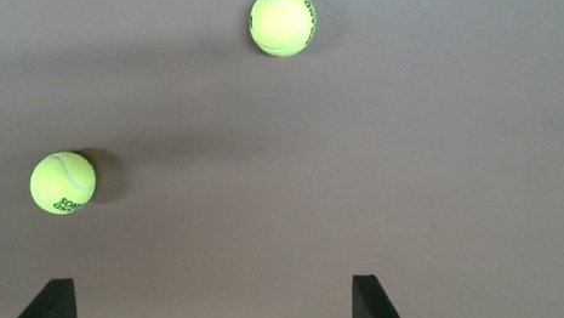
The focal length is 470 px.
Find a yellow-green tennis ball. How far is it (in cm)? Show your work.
Location: (284, 11)
Opposite edges: (250, 21), (315, 21)
Apparent size = 315 - 250 = 65 px
True size: about 6.3 cm
Distance from the camera = focal length * true size / apparent size = 470 * 6.3 / 65 = 45.6 cm
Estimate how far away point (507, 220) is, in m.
0.553
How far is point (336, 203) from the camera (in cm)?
55.3
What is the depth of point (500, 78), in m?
0.512
